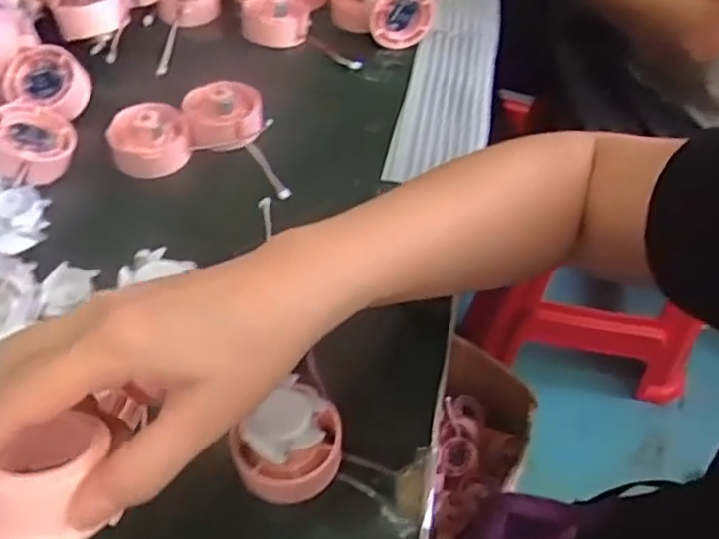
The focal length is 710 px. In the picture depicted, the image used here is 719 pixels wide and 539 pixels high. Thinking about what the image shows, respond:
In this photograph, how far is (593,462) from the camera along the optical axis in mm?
1163

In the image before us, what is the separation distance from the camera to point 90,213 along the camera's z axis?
455 millimetres

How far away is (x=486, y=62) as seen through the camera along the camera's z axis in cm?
60.2

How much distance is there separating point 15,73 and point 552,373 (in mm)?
1006

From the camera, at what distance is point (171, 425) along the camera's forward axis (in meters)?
0.25

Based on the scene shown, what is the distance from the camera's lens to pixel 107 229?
44.5 cm

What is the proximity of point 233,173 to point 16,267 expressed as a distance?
151 millimetres

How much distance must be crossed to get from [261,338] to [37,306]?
199 mm

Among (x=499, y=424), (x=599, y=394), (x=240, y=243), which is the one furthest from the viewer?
(x=599, y=394)

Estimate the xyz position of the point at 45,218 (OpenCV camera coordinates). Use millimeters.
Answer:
(-205, -33, 453)

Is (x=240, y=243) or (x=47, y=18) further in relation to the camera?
(x=47, y=18)

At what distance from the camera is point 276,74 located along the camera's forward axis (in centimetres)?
55.8

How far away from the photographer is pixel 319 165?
0.50 metres

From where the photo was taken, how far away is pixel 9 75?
0.50 meters

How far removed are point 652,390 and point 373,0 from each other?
0.92m

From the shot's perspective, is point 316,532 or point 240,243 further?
point 240,243

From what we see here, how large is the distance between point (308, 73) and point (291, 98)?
0.106 feet

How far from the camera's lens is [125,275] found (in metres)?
0.39

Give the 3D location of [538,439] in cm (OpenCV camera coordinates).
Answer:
(30.0, 28.5, 119.6)

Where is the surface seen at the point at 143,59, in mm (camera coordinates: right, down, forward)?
(-185, -180, 599)

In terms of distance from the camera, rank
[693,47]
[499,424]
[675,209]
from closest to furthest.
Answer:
1. [675,209]
2. [693,47]
3. [499,424]

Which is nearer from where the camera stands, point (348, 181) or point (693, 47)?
point (348, 181)

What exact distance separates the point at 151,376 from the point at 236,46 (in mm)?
390
